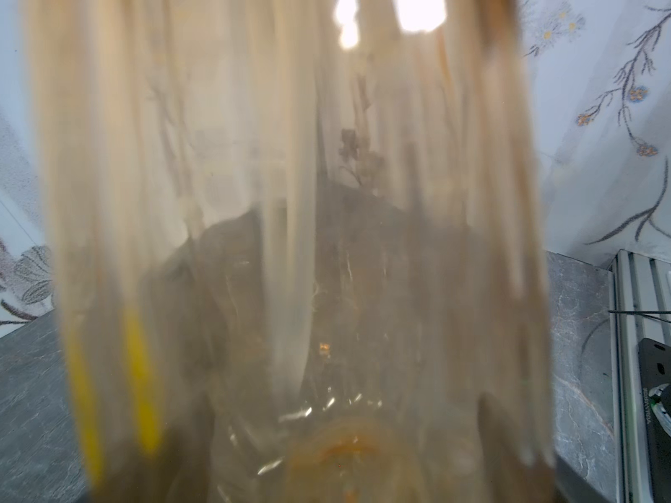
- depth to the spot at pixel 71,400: 330 mm
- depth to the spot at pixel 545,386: 345 mm
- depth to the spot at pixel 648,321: 395 mm
